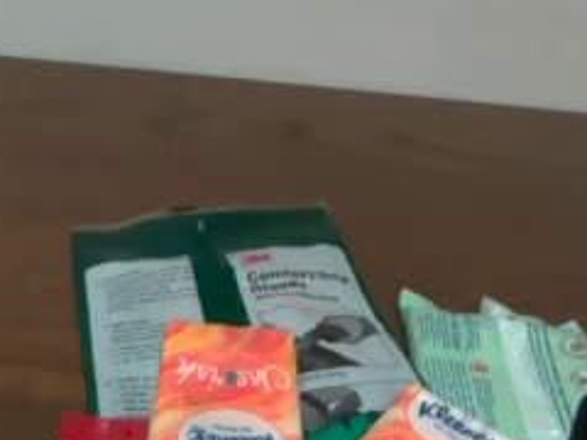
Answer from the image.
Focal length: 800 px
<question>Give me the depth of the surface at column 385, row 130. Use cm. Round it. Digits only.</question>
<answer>59</answer>
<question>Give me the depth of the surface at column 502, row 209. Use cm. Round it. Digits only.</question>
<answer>52</answer>
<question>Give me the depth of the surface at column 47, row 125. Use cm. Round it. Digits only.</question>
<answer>50</answer>
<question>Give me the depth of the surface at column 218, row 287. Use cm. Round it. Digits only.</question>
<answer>37</answer>
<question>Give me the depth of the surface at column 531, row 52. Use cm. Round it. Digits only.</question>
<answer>64</answer>
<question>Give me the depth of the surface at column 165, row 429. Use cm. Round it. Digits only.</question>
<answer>27</answer>
